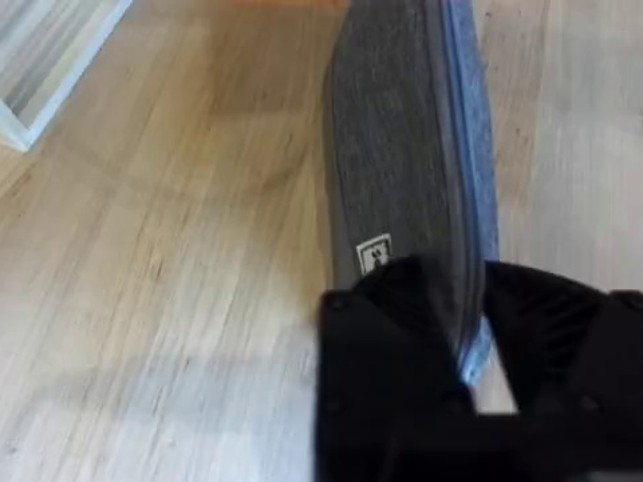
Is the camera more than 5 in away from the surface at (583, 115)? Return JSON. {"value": true}
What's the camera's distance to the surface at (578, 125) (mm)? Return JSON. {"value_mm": 325}
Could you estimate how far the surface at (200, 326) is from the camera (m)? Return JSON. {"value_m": 0.254}
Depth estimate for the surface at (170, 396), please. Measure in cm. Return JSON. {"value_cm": 24.1}
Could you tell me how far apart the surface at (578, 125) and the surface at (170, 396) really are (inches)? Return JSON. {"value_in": 11.9}
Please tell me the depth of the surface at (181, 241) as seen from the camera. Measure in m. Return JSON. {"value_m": 0.268}
